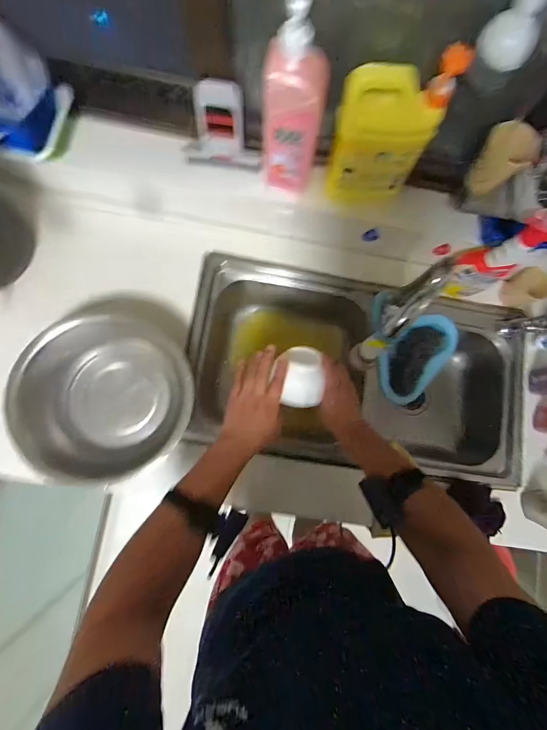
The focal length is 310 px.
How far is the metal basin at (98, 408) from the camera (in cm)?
60.3
